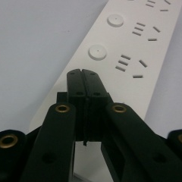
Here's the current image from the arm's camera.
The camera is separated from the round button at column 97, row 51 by 5.3 inches.
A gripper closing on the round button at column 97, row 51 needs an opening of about 0.6 inches.
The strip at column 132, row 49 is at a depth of 5.4 inches.
